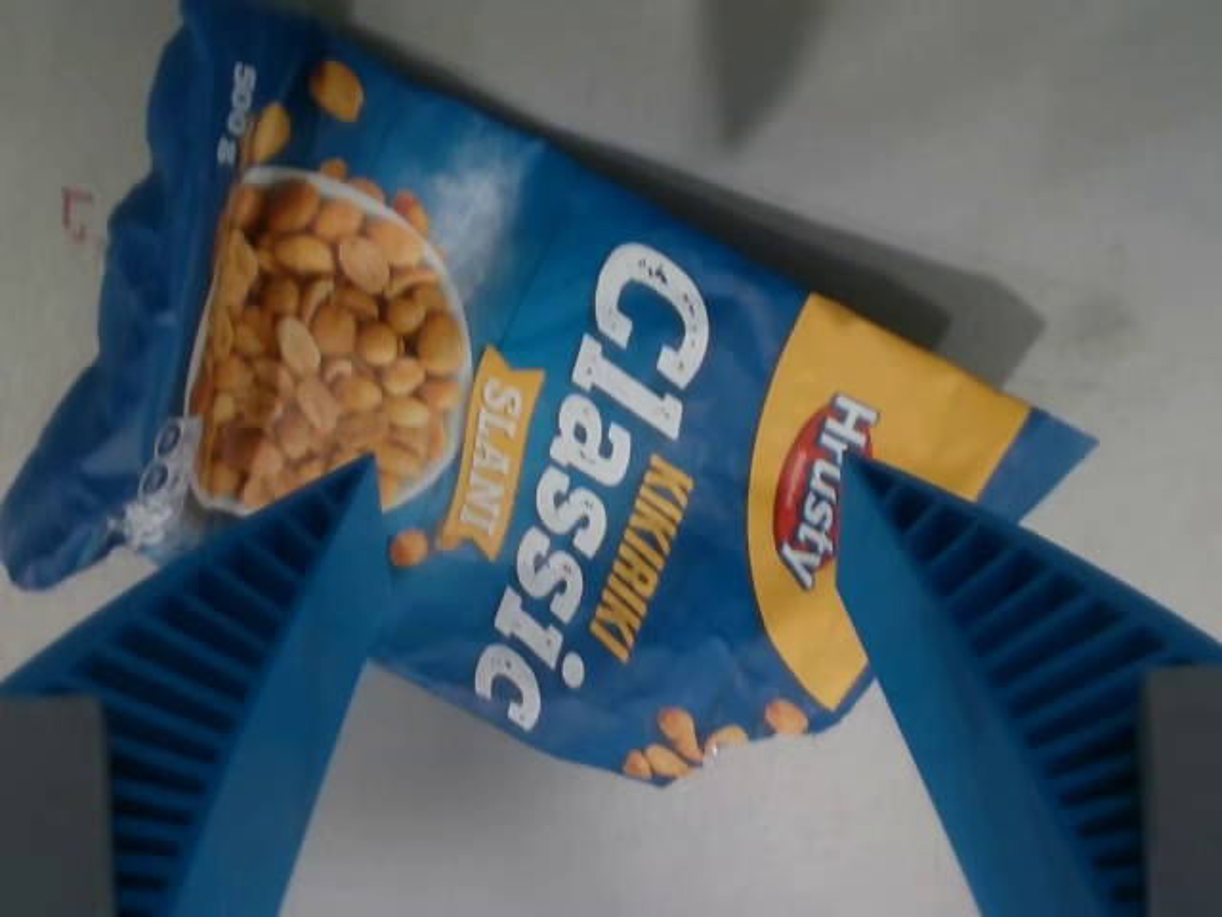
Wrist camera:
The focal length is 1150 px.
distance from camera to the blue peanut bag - 0.276 metres
